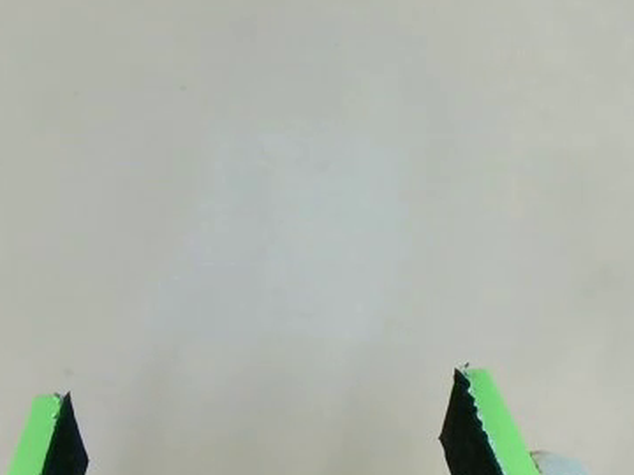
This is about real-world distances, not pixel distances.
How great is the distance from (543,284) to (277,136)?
0.163 meters

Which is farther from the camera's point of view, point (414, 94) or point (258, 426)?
point (414, 94)

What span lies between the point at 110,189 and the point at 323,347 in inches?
5.40

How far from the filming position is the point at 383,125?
1.109 ft

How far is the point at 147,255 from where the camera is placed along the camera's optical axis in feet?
1.038

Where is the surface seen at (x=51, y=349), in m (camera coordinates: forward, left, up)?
(0.304, 0.135, -0.058)

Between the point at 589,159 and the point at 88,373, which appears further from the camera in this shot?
the point at 589,159

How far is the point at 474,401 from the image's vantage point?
12.5 centimetres

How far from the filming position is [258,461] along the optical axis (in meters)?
0.305

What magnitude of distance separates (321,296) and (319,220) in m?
0.039

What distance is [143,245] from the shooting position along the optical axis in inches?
12.49

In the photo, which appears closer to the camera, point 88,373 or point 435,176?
point 88,373

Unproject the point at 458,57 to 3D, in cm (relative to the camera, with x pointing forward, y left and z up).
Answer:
(34.9, -8.2, 10.2)

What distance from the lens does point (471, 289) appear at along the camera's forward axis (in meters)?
0.328

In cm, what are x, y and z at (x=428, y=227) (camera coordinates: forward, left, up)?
(33.1, -5.9, 0.5)

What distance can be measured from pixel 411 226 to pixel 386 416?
9.8cm

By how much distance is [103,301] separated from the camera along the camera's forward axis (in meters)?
0.311

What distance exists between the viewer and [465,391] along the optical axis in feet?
0.428

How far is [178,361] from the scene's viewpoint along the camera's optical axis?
30.9 cm

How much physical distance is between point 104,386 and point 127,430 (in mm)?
25

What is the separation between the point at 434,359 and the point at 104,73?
234 millimetres
